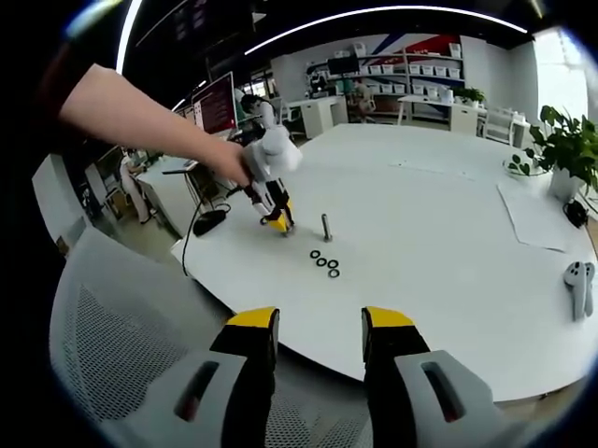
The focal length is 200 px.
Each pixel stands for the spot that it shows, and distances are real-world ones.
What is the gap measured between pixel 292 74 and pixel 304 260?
20.635 ft

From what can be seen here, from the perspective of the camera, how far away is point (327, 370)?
198 millimetres

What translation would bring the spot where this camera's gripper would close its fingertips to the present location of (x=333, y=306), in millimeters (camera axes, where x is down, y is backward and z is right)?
(72, -143, 21)

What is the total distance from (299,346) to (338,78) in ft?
17.935

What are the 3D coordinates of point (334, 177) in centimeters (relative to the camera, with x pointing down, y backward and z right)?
(-13.1, -58.0, 7.0)

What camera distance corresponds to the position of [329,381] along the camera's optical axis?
18.6 cm

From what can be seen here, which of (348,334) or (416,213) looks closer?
(348,334)

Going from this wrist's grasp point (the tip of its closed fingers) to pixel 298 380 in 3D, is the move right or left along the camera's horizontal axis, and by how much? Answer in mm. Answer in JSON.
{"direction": "left", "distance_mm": 29}

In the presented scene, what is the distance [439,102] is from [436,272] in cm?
332.6

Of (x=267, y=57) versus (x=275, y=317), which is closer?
(x=275, y=317)

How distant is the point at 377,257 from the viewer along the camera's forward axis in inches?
12.79

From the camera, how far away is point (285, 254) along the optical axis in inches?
14.81

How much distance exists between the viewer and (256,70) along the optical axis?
4490mm

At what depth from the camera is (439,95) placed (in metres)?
2.370

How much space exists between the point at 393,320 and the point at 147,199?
10.691ft

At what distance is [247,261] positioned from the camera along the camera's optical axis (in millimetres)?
380

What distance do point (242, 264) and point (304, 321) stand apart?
0.184 meters

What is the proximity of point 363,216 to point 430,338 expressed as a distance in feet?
0.938

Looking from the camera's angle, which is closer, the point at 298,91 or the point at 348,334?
the point at 348,334

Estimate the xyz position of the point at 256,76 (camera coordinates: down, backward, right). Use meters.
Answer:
(-4.422, -4.599, -1.682)

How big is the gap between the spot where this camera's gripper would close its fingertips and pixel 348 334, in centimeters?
14.8

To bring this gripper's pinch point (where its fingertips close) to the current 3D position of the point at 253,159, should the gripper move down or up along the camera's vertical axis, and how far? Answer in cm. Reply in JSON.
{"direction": "up", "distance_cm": 14.7}

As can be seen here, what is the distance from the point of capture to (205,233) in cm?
49.3

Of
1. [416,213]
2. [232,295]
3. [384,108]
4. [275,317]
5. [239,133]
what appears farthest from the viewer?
[384,108]

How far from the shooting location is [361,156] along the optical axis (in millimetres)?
681

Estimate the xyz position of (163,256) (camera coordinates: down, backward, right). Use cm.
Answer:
(34.0, -146.5, -142.8)

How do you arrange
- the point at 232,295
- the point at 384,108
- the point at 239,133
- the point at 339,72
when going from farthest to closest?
the point at 384,108 → the point at 339,72 → the point at 239,133 → the point at 232,295
